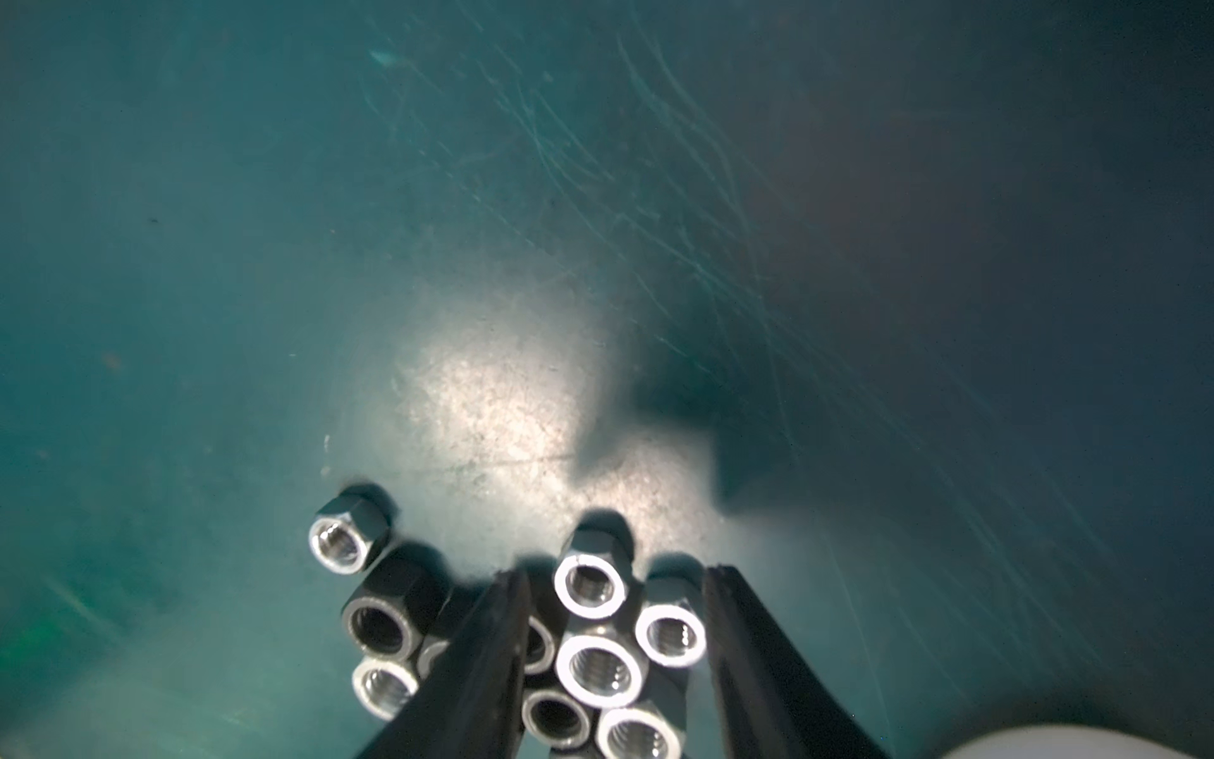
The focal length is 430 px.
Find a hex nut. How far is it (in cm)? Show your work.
Location: (348, 536)
Edge pixels: (316, 513), (378, 554)
Apparent size = √((378 - 316)² + (554 - 513)²) = 74 px
Physical size ≈ 2.0 cm
Depth = focal length × physical size / apparent size = 430 × 2.0 / 74 = 11.6 cm
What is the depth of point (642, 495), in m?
0.11
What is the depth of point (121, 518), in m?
0.15
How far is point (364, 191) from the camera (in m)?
0.10
